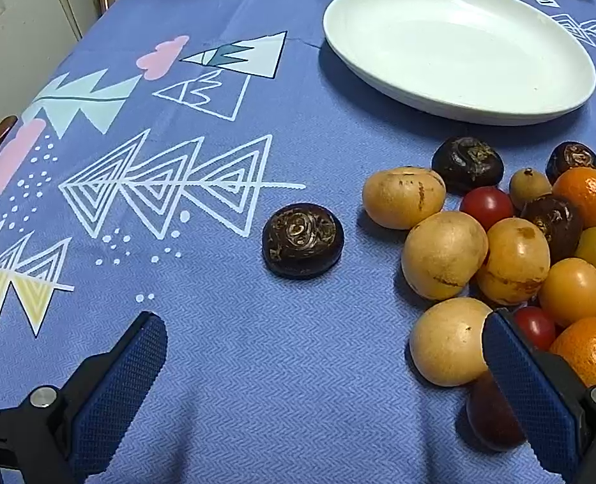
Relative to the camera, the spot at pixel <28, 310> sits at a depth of 0.210 m.
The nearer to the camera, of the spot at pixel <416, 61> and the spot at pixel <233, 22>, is the spot at pixel <416, 61>.
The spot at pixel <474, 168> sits 0.220 m from the camera.
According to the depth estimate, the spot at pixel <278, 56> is 0.341 m from the camera.
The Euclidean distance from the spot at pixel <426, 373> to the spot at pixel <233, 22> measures 0.410 m.
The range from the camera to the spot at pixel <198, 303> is 0.209 m.
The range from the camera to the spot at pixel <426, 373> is 0.163 m.
